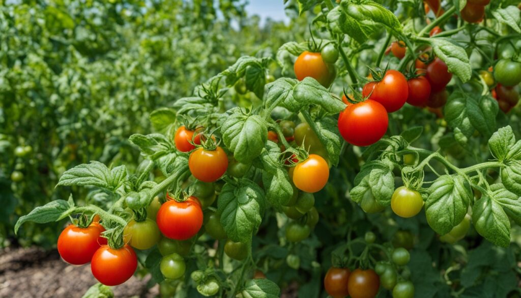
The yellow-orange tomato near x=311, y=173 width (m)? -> 0.025m
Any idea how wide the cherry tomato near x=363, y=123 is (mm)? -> 33mm
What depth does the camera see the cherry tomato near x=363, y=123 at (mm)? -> 424mm
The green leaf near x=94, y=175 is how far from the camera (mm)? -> 446mm
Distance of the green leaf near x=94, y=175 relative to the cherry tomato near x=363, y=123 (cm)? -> 18.5cm
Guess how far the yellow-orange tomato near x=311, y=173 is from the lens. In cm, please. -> 42.4cm
